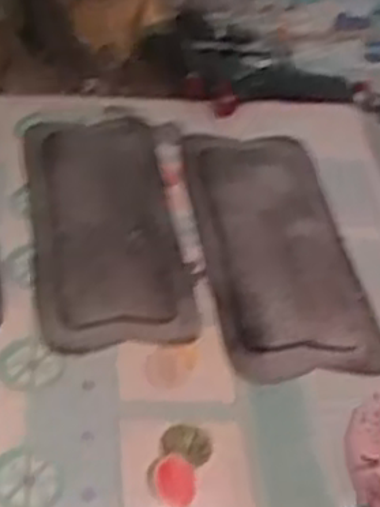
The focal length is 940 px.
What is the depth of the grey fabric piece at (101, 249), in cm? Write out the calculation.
Opposite edges: (98, 122), (119, 343)
Physical size ≈ 14.8 cm
Size in pixels = √((119 − 98)² + (343 − 122)²) = 222 px
Distance from the camera = focal length × physical size ÷ size in pixels = 940 × 14.8 ÷ 222 = 62.7 cm
